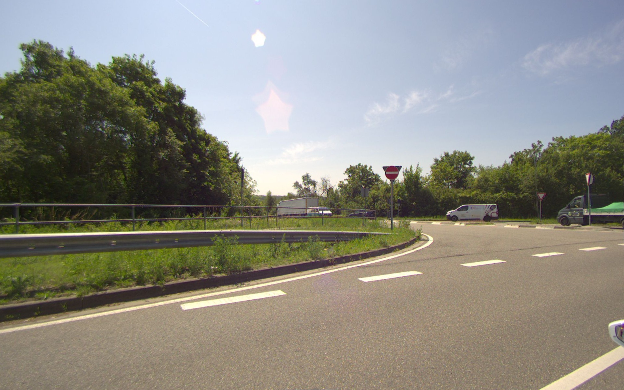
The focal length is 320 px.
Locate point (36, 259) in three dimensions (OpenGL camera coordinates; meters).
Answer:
(-5.05, -1.09, -5.81)

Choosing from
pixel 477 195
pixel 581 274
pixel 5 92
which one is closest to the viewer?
pixel 581 274

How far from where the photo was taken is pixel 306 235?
8.51m

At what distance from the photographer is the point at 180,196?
2371cm

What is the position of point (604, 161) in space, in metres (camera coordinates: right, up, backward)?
(37.09, 4.45, -40.94)

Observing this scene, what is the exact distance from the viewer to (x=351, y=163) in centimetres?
6314

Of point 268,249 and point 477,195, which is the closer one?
point 268,249

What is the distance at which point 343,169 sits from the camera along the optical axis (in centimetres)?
6227

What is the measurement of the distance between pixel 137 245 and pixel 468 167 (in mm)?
50393

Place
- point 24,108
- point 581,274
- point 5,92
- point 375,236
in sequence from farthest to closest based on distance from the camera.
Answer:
point 5,92, point 24,108, point 375,236, point 581,274

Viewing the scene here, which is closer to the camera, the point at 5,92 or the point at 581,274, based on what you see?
the point at 581,274

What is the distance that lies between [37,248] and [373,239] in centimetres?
784

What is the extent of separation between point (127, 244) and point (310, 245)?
151 inches

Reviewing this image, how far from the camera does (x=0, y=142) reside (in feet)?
51.0

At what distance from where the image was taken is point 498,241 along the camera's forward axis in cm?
1129

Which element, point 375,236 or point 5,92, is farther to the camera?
point 5,92

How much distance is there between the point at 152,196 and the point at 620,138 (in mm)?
59956

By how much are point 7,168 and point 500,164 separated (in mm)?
48019

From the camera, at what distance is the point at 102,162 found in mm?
19557

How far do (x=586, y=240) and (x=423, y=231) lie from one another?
601 cm

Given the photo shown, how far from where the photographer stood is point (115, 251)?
5.54 m

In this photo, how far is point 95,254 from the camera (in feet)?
19.6

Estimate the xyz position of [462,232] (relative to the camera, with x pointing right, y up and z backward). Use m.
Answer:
(6.98, -1.57, -15.06)
